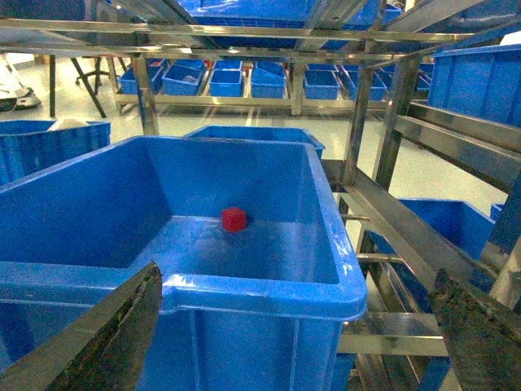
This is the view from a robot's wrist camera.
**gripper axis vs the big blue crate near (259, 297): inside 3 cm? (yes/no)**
No.

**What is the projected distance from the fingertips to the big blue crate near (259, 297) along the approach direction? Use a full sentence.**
Projected onto the approach axis, the distance from the fingertips to the big blue crate near (259, 297) comes to 6.1 cm.

